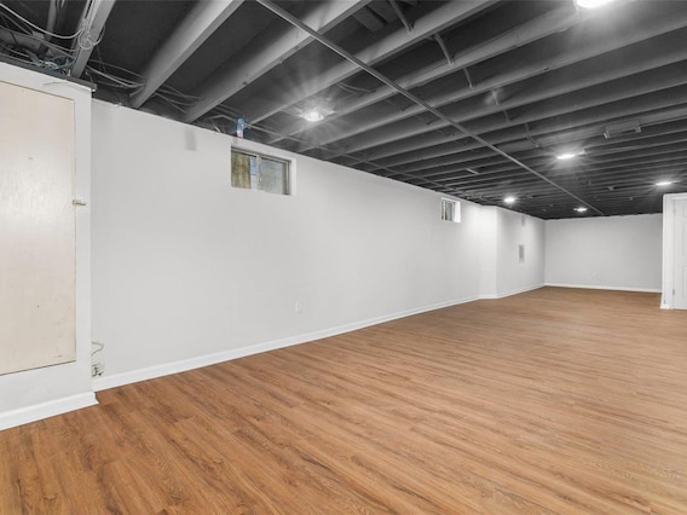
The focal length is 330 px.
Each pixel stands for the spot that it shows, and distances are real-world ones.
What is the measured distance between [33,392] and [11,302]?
2.25ft

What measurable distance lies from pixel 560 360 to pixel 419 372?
1.79 meters

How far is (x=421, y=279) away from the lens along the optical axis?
7.03 metres

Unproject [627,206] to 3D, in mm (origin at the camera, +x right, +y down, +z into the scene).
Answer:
(8229, -1492, 9726)

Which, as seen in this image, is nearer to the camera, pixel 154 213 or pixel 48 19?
pixel 48 19

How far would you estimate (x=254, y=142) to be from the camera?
13.7 feet

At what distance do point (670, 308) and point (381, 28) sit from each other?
9182 millimetres

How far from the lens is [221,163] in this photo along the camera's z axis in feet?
12.6

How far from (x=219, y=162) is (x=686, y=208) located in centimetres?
965

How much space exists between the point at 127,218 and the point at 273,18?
7.27 ft

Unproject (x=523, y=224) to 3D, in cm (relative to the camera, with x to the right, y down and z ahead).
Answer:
(592, -110, 1101)

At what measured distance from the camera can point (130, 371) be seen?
10.3ft

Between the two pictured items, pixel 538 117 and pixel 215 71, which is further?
pixel 538 117

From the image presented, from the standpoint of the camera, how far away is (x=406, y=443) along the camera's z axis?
7.09 ft

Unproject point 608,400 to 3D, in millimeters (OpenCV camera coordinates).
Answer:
(2228, 1205, 2811)

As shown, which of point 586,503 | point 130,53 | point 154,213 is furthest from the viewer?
point 154,213

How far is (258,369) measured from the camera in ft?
11.7

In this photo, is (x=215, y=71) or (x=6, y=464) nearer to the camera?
(x=6, y=464)

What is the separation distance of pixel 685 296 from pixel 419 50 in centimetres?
881

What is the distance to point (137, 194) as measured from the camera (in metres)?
3.21

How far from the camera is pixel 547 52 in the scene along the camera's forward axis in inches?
100

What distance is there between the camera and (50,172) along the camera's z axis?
2.52 m

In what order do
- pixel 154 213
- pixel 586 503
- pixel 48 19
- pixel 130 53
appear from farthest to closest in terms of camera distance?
pixel 154 213, pixel 130 53, pixel 48 19, pixel 586 503
